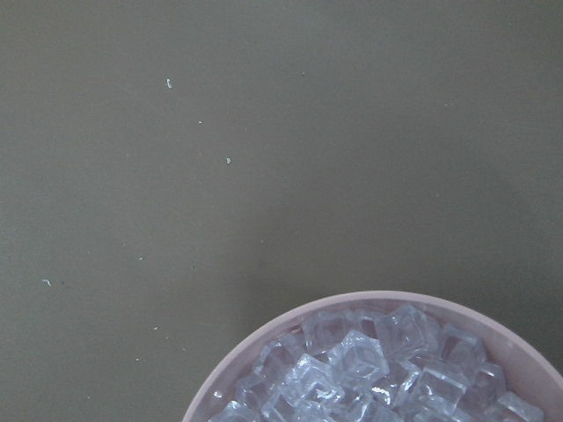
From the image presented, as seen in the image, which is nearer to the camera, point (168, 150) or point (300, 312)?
point (300, 312)

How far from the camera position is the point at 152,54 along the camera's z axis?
0.30 metres

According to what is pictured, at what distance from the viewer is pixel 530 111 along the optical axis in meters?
0.28

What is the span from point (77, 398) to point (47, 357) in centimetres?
3.6

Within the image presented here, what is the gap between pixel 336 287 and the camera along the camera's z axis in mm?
284

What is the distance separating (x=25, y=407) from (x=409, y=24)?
38.6cm

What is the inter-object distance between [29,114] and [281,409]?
0.885 feet

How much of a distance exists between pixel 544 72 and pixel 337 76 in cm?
14.5

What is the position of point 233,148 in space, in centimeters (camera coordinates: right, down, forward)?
(-3.5, -4.7, 29.2)

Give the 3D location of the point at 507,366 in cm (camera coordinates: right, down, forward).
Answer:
(12.1, 8.2, 22.0)

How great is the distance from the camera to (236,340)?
0.28 meters

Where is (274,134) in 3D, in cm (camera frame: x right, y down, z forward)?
(-0.5, -5.7, 29.2)

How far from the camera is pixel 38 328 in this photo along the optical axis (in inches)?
11.45

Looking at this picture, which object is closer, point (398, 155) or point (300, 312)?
point (300, 312)

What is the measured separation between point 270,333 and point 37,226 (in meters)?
0.19

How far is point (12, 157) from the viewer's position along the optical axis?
29.9 centimetres

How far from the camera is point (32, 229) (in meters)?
0.29

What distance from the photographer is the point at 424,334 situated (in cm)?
21.8

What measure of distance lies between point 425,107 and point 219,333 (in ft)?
0.70

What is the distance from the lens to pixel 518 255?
0.28 m
